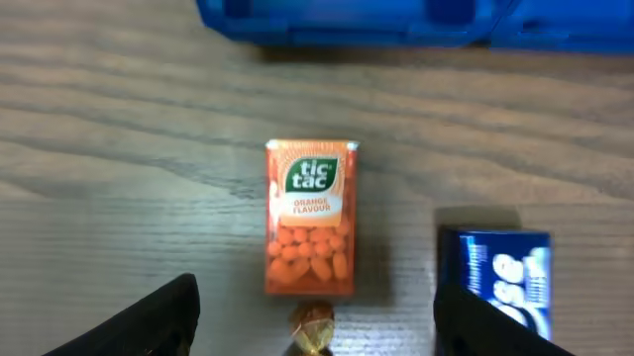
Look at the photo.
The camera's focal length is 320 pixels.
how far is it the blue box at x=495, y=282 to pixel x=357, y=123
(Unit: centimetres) 8.6 cm.
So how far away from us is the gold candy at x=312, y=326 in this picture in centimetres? 13.7 cm.
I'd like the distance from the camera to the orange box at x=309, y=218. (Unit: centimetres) 13.2 cm.
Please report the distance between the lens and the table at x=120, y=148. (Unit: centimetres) 14.4 cm.
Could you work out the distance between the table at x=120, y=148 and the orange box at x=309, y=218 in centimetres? 9.1 cm.
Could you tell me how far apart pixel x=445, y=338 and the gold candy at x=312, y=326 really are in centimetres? 6.6 cm.
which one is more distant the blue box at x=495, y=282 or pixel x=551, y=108 Pixel x=551, y=108.
